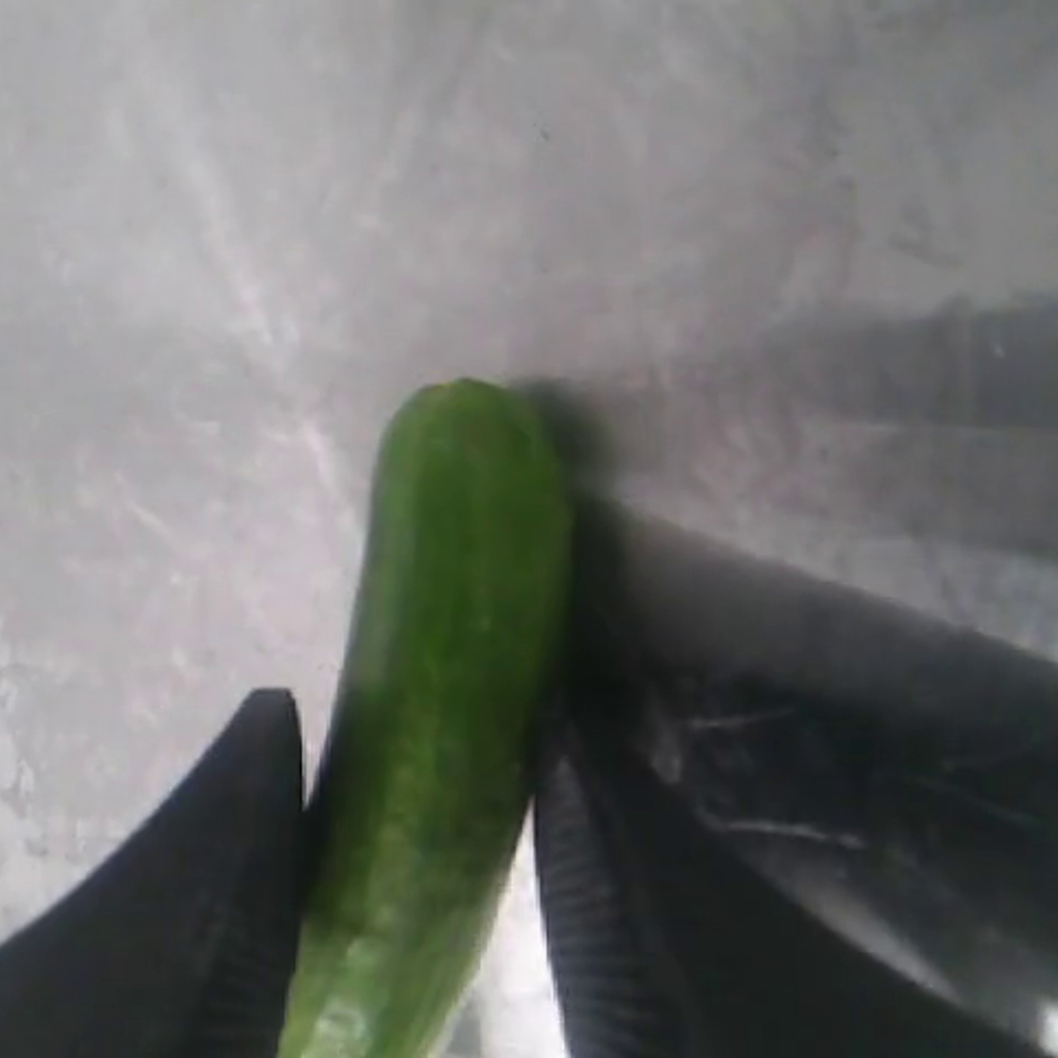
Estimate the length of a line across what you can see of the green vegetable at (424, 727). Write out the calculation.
Physical size: about 2.0 cm
Edges: (335, 711), (532, 747)
Size in pixels = sqrt((532 - 335)^2 + (747 - 711)^2) = 200 px
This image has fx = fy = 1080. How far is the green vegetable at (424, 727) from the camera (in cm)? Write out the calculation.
Distance from the camera = focal length * physical size / size in pixels = 1080 * 2.0 / 200 = 10.8 cm
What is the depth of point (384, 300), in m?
0.136
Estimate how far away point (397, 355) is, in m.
0.135
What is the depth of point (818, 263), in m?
0.109
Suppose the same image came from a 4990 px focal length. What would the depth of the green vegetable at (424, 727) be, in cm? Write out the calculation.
Distance from the camera = focal length * physical size / size in pixels = 4990 * 2.0 / 200 = 49.9 cm
